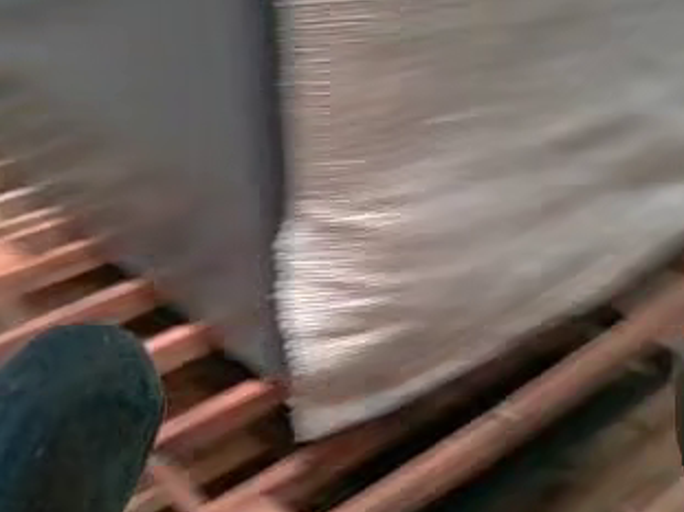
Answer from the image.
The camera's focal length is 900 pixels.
Query: Tell me the distance between point (473, 225) and point (511, 341).
A. 5.9 centimeters
B. 2.4 centimeters
C. 3.7 centimeters
Result: A
Query: what is distance between point (284, 242) and point (273, 190)
Answer in centimeters.
Result: 1.7 centimeters
Query: How far from the camera would you say point (284, 242) is?
A. 28.0 centimeters
B. 52.2 centimeters
C. 15.0 centimeters
D. 97.4 centimeters
Result: A
Query: Tell me the distance from the viewpoint to point (388, 150).
A. 15.9 centimeters
B. 25.6 centimeters
Result: B
Query: Estimate how far from the lens point (412, 223) is.
A. 7.0 centimeters
B. 13.8 centimeters
C. 27.0 centimeters
D. 52.9 centimeters
Result: C
